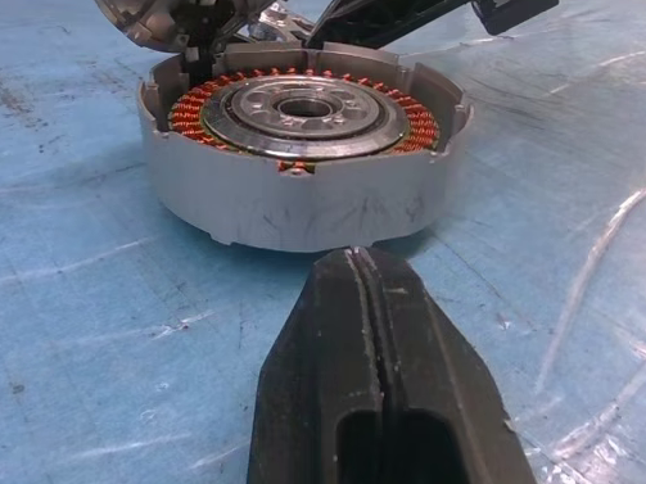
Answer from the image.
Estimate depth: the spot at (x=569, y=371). approx. 117 mm
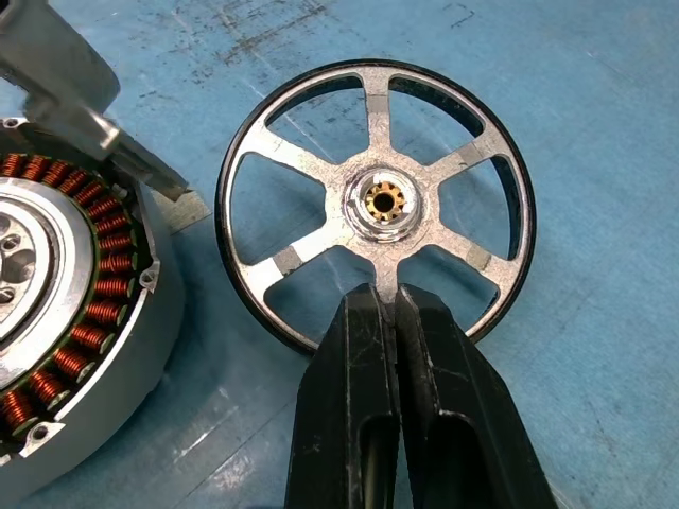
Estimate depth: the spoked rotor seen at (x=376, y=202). approx. 104 mm
